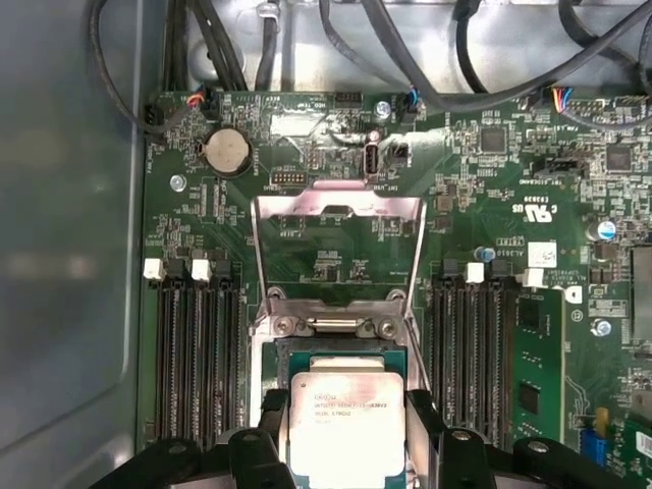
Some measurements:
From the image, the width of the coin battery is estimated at 1 inch.
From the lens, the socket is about 7 inches away.
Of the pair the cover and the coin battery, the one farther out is the coin battery.
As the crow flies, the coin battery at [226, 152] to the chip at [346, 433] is 5 inches.
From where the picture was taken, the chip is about 6 inches away.
